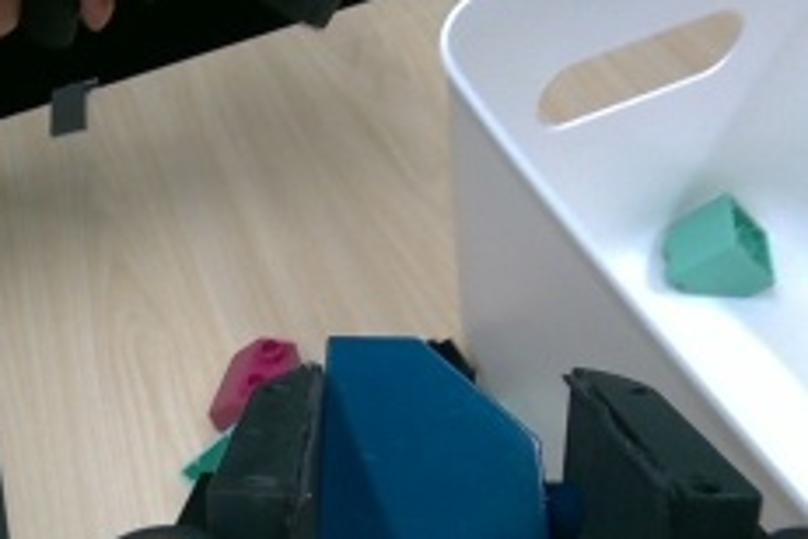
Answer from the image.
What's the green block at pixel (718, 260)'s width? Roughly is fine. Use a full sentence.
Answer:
Side to side, the width of the green block at pixel (718, 260) is about 4 cm.
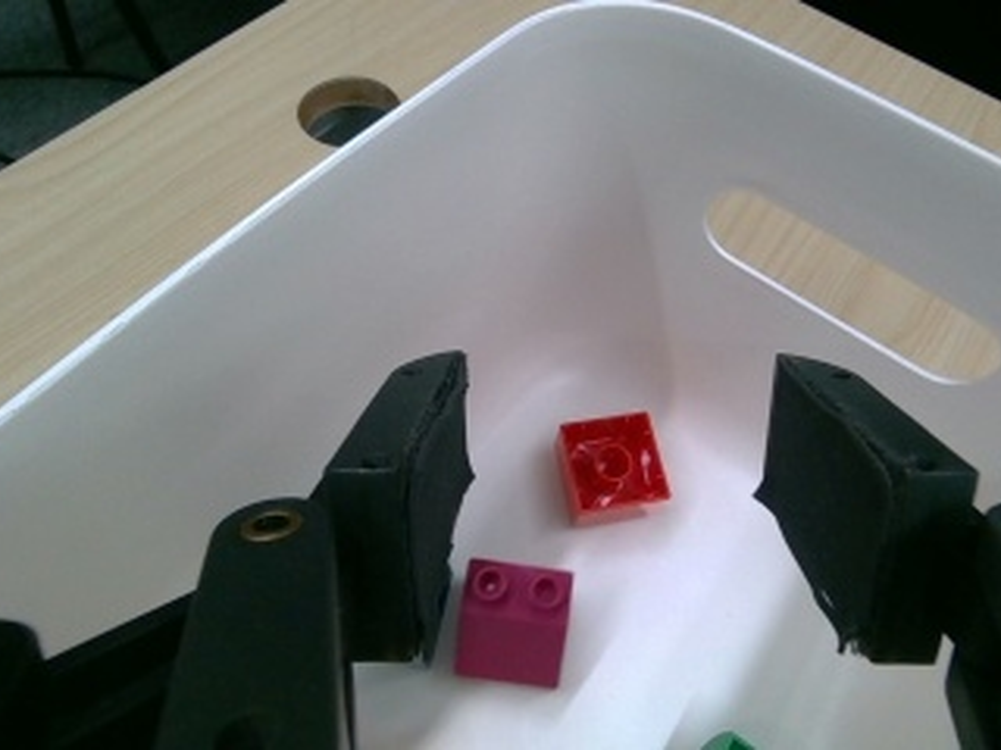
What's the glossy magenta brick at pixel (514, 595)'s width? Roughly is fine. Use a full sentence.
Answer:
Side to side, the width of the glossy magenta brick at pixel (514, 595) is about 3 cm.
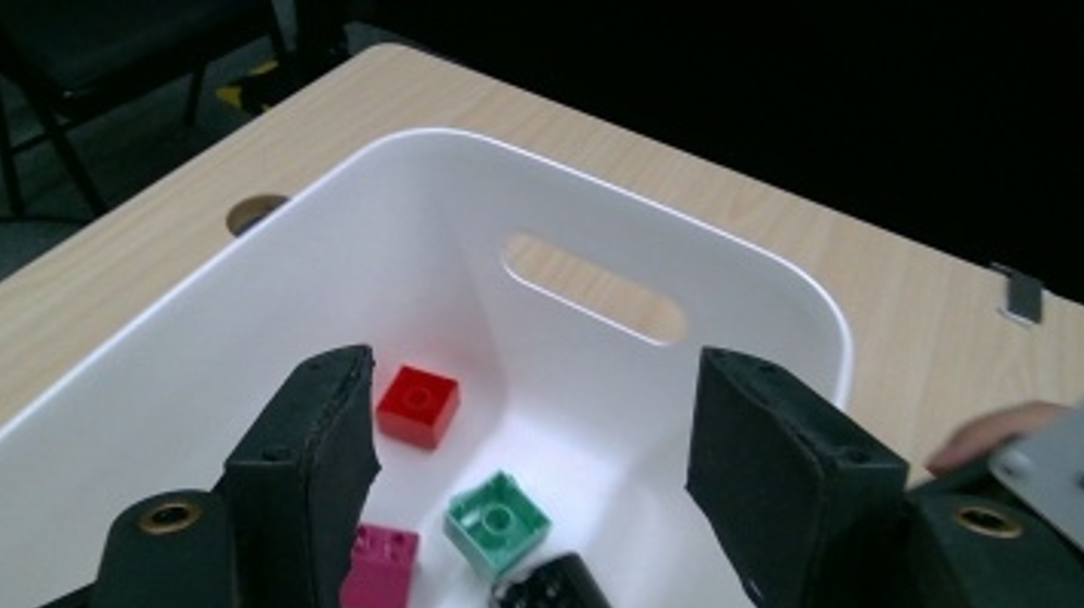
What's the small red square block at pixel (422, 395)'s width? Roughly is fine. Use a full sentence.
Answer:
Side to side, the width of the small red square block at pixel (422, 395) is about 3 cm.
